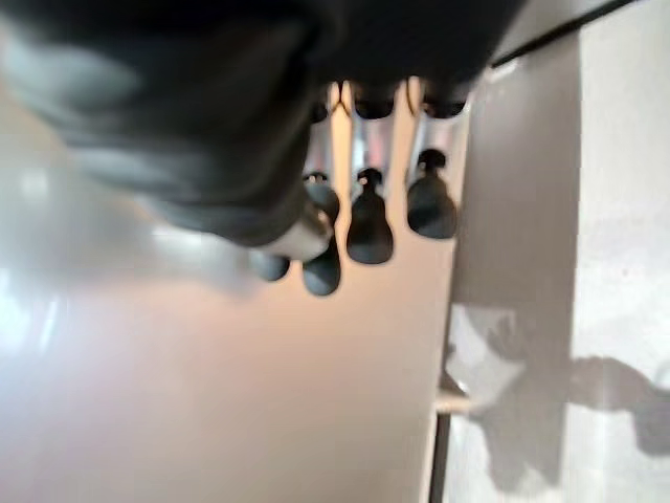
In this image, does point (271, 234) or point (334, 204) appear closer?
point (271, 234)

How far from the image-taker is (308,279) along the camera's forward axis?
0.125 m

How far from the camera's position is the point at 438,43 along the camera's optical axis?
61mm

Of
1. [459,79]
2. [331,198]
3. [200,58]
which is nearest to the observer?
[200,58]

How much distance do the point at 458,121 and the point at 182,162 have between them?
4.08 inches

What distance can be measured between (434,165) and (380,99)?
0.032 meters

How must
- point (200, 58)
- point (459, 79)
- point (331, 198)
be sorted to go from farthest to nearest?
point (331, 198)
point (459, 79)
point (200, 58)

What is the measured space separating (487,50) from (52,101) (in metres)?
0.075

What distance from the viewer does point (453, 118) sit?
0.117 meters

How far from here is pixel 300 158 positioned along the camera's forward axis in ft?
0.220

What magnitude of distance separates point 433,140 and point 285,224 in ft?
0.255

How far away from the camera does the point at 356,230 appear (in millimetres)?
135

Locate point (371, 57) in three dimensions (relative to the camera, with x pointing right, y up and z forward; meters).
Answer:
(0.009, 0.038, 0.060)

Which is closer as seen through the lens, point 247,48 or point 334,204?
point 247,48

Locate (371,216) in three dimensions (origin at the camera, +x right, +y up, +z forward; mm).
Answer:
(21, 21, 136)

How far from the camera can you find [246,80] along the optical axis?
4.6cm

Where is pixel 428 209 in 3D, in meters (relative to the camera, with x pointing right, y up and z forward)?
(0.041, 0.022, 0.124)

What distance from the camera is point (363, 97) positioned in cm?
12.1

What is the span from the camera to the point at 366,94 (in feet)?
0.392

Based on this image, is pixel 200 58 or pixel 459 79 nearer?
pixel 200 58

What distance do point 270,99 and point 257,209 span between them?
0.070 feet

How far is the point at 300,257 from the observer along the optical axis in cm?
10.7
